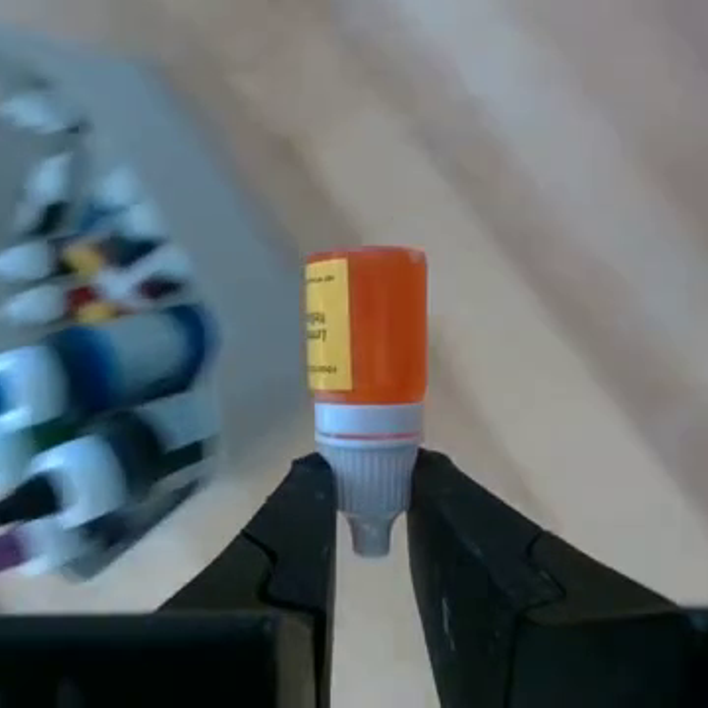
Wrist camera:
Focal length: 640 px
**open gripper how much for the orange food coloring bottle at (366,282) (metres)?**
Close to 0.016 metres.

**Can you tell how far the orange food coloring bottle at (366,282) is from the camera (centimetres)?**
Maybe 9.2 centimetres.

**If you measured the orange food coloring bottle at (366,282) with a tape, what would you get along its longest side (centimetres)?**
Roughly 4.7 centimetres at its longest.

